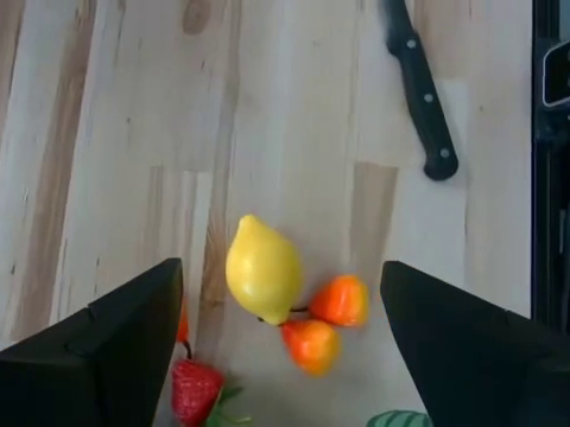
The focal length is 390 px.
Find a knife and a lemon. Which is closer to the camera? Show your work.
Knife: pixel (420, 88), depth ≈ 26.3 cm
Lemon: pixel (264, 267), depth ≈ 21.1 cm
Comparison: 21.1 < 26.3
Closer: lemon
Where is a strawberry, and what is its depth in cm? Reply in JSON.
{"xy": [196, 388], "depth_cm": 21.3}
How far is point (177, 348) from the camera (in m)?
0.24
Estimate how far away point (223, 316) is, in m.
0.24
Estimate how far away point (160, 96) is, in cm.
25.3
